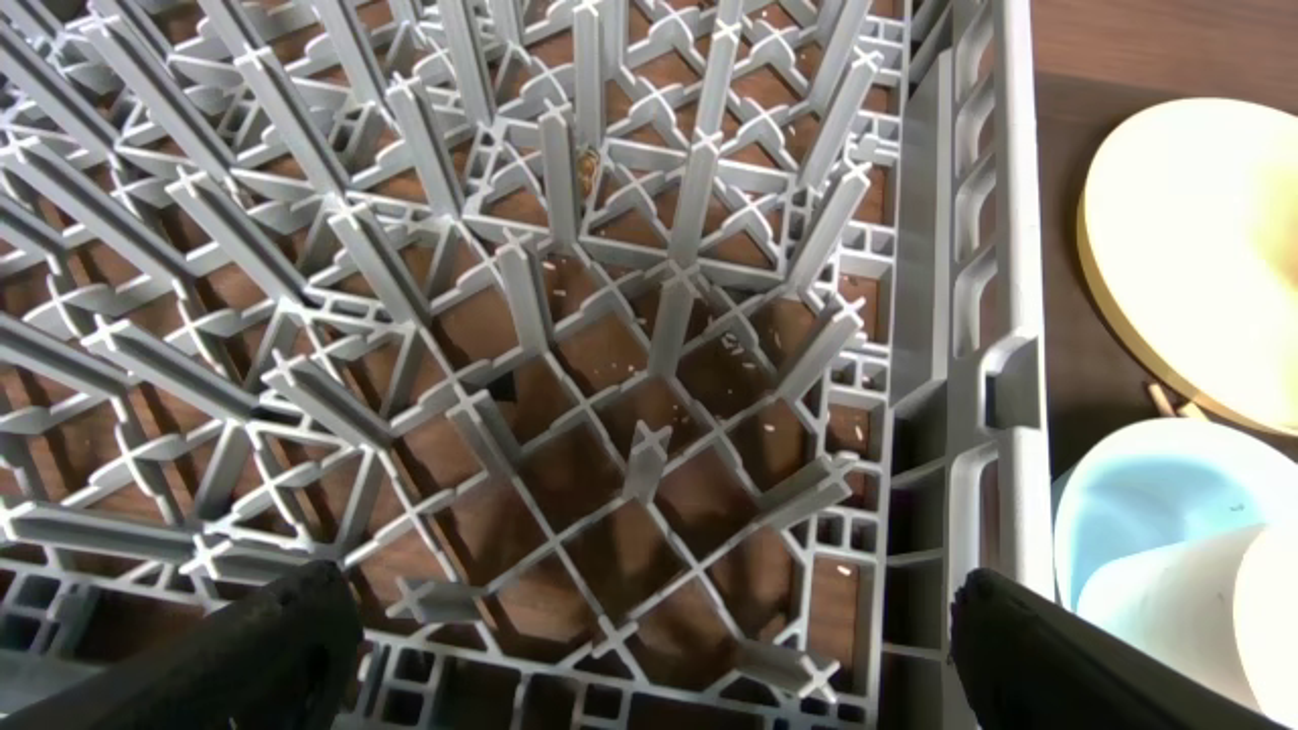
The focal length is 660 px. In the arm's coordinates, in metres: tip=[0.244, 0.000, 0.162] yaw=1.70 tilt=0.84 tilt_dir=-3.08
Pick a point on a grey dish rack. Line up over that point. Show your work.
Grey dish rack: pixel (165, 110)
Spot straight below the gripper: (615, 618)
Error right in the image ~ -0.184 m
Error up in the image ~ 0.181 m
Image right, in the arm's axes = (cos(yaw), sin(yaw)) = (cos(1.70), sin(1.70)) = (-0.129, 0.992)
Image up, in the arm's axes = (-sin(yaw), cos(yaw)) = (-0.992, -0.129)
Move = error right * image right + error up * image up = -0.184 * (-0.129, 0.992) + 0.181 * (-0.992, -0.129) = (-0.156, -0.206) m
Target = tip + move = (0.244, 0.000) + (-0.156, -0.206) = (0.088, -0.206) m
Distance to move = sqrt((-0.156)**2 + (-0.206)**2) = 0.258 m
Lined up before moving (within 0.02 m)? 0.258 >= 0.02, so no
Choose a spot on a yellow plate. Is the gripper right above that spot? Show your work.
Yellow plate: pixel (1187, 213)
Spot straight below the gripper: (615, 618)
Error right in the image ~ 0.285 m
Error up in the image ~ 0.196 m
Image right, in the arm's axes = (cos(yaw), sin(yaw)) = (cos(1.70), sin(1.70)) = (-0.129, 0.992)
Image up, in the arm's axes = (-sin(yaw), cos(yaw)) = (-0.992, -0.129)
Move = error right * image right + error up * image up = 0.285 * (-0.129, 0.992) + 0.196 * (-0.992, -0.129) = (-0.231, 0.257) m
Target = tip + move = (0.244, 0.000) + (-0.231, 0.257) = (0.013, 0.257) m
Distance to move = sqrt((-0.231)**2 + 0.257**2) = 0.346 m
Lined up (within 0.02 m)? 0.346 >= 0.02, so no
